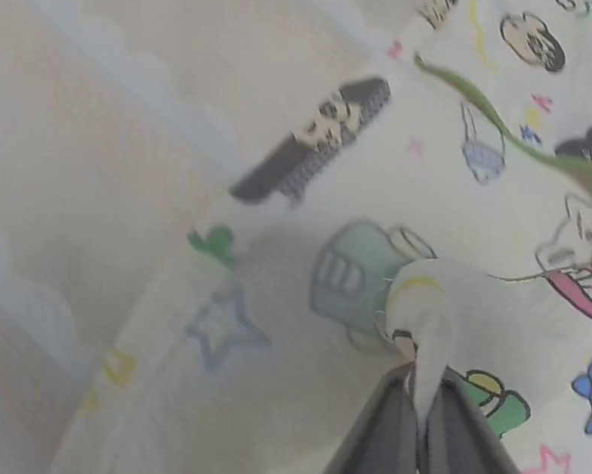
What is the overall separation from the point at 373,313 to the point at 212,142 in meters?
0.075

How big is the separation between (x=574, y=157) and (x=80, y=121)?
186 millimetres

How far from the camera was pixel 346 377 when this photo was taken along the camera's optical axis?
0.112 metres

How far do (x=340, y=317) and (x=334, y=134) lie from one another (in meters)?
0.059

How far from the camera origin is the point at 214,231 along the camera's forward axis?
119 millimetres

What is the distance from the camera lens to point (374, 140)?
5.01 inches

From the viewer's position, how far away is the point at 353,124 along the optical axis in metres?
0.129

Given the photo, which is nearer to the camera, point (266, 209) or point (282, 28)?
point (266, 209)

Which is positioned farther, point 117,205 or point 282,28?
point 282,28

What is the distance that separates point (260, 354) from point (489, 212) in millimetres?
88

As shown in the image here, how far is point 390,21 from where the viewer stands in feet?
0.492

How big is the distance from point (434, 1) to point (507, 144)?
82 millimetres

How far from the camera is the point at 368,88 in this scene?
13.4 centimetres

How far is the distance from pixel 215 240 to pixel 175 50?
0.247ft

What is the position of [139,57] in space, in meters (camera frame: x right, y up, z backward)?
(-0.061, 0.063, -0.137)

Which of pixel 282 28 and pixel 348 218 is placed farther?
pixel 282 28

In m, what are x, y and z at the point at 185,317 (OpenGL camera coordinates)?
(-0.031, -0.022, -0.113)

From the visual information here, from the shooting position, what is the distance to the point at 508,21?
0.151 m

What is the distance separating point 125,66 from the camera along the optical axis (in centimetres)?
13.6

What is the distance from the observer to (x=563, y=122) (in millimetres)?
138

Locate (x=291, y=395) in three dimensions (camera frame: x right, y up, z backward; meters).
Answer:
(-0.003, -0.044, -0.110)
